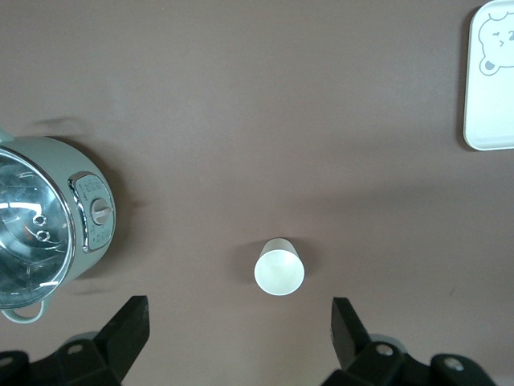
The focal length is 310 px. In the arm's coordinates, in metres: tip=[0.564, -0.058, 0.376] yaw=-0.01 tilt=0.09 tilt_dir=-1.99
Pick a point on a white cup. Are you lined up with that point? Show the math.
White cup: at (279, 271)
Going straight down, the gripper lands at: (261, 194)
Error right in the picture: about 0.027 m
Error up in the picture: about -0.106 m
Picture right, in the arm's axes = (cos(yaw), sin(yaw)) = (cos(-0.01), sin(-0.01)) = (1.000, -0.010)
Picture up, in the arm's axes = (-sin(yaw), cos(yaw)) = (0.010, 1.000)
Move = error right * picture right + error up * picture up = 0.027 * (1.000, -0.010) + (-0.106) * (0.010, 1.000) = (0.026, -0.106) m
Target = tip + move = (0.564, -0.058) + (0.026, -0.106) = (0.590, -0.164) m
Distance to move = sqrt(0.026^2 + (-0.106)^2) = 0.109 m
Lined up (within 0.02 m)? 0.109 >= 0.02, so no
